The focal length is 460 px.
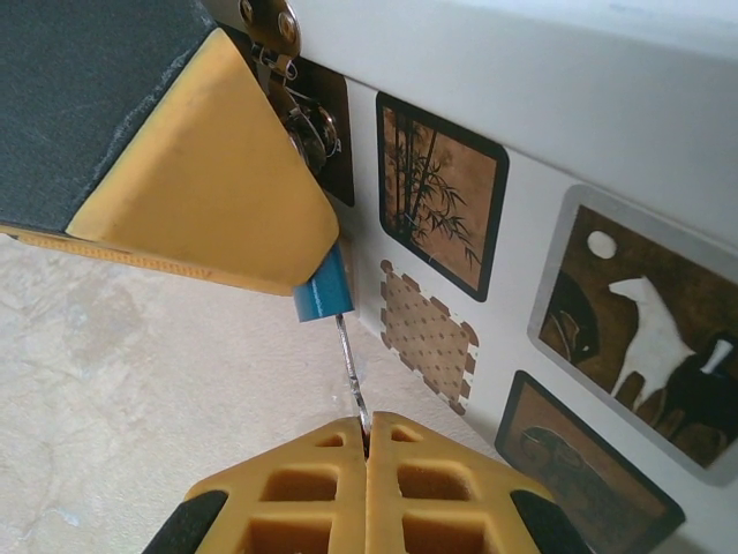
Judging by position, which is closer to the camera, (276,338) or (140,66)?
(140,66)

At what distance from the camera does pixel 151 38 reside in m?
0.061

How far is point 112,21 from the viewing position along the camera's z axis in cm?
6.0

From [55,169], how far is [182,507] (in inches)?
1.88

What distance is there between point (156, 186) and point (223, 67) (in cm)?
1.9

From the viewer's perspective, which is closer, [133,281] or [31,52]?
[31,52]

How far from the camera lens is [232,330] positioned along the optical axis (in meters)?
0.213

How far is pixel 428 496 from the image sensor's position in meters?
0.075

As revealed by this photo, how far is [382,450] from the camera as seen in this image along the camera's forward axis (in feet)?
0.249

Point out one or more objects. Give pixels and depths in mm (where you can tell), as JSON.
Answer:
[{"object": "thin silver key", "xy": [354, 387]}, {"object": "tan bench", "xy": [105, 382], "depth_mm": 219}, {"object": "white box", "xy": [519, 115]}, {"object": "silver latch", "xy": [273, 21]}]

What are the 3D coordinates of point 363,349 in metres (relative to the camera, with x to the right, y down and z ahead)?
(-0.001, 0.031, 0.186)

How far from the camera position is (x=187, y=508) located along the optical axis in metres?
0.060

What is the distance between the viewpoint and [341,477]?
6.8 centimetres

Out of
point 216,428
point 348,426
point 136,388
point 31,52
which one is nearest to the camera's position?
point 31,52

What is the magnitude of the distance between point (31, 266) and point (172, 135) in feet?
1.002

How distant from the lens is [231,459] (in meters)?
0.177

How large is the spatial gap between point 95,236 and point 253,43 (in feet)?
0.175

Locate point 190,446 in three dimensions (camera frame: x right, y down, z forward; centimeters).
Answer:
(-7.2, 7.0, 18.5)
